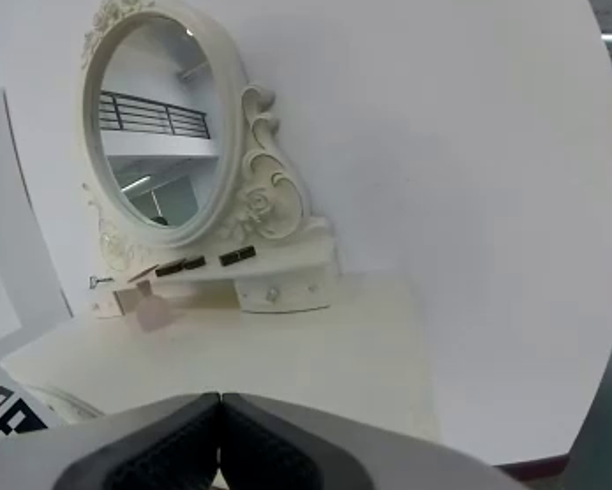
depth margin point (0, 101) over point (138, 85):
9 cm
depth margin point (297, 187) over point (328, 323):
11 cm
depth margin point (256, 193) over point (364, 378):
25 cm
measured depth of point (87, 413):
26 cm
